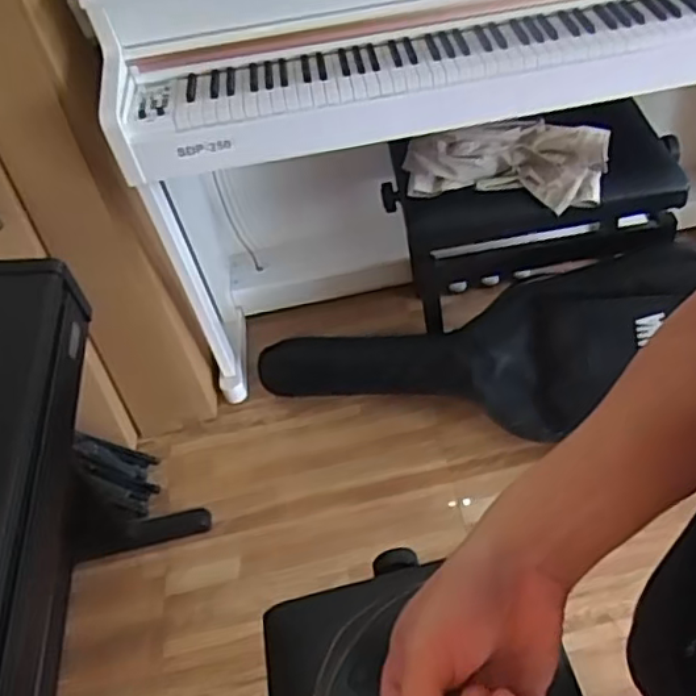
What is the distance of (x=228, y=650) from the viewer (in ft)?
4.702

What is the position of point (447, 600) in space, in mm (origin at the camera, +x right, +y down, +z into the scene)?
(49, 120, 363)

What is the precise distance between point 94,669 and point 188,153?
0.950m

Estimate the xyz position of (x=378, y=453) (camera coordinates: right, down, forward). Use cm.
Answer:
(6.9, 22.7, 163.7)

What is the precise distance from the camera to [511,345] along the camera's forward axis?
1.419m

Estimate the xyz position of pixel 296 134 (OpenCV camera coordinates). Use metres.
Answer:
(-0.088, -0.371, 1.279)

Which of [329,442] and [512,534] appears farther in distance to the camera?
[329,442]

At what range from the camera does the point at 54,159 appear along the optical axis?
1.441 m

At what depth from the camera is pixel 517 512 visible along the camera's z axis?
38.7 cm

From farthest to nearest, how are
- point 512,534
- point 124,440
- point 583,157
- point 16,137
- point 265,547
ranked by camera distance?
1. point 124,440
2. point 265,547
3. point 16,137
4. point 583,157
5. point 512,534

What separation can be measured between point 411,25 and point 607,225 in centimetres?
53.8

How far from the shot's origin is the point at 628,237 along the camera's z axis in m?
1.408

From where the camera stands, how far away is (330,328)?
6.054 feet

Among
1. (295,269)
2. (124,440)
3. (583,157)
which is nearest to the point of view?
(583,157)

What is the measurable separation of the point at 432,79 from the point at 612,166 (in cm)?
36.9

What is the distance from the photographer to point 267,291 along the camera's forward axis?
188.5 centimetres

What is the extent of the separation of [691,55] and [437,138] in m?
0.469

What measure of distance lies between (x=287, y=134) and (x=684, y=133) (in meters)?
1.057

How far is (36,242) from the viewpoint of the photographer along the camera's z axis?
4.836ft

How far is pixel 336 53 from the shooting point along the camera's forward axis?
1316 millimetres

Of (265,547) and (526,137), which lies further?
(265,547)

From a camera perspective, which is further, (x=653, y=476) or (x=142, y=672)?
(x=142, y=672)

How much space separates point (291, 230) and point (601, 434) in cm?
151.3
